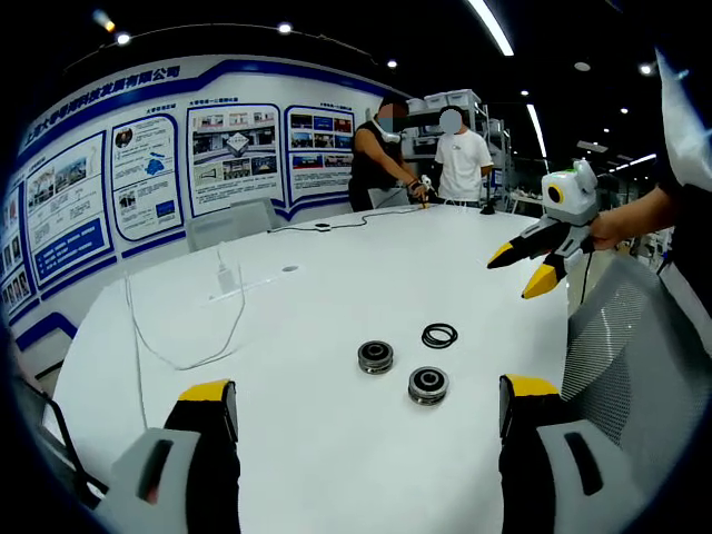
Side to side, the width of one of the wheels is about 3.9 centimetres.
